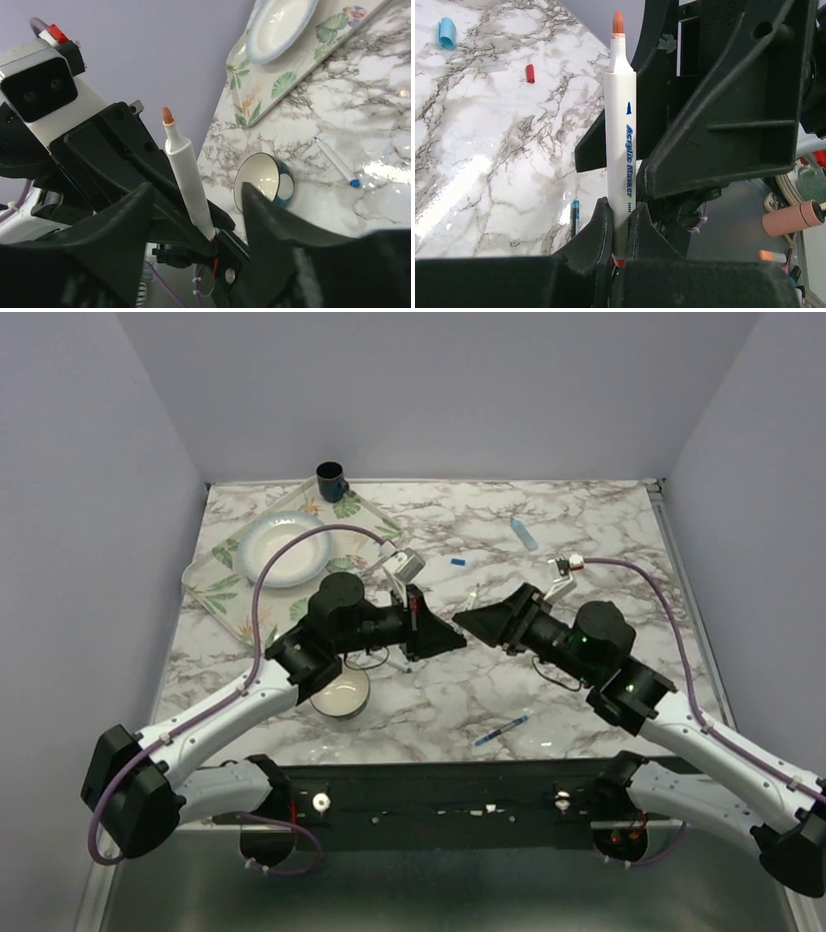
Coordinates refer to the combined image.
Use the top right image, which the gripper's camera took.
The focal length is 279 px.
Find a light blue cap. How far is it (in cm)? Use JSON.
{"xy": [447, 33], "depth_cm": 38.2}
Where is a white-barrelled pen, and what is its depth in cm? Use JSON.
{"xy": [623, 134], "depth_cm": 11.0}
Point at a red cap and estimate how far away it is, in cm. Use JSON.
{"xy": [531, 73], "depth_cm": 46.6}
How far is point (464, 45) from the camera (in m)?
0.41
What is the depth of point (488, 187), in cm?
35.6
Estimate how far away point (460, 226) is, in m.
0.32
